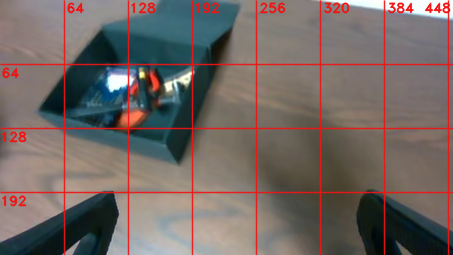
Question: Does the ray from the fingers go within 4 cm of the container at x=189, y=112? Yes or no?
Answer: No.

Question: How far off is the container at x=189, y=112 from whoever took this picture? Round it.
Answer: Measured from the camera, the container at x=189, y=112 is 35 cm away.

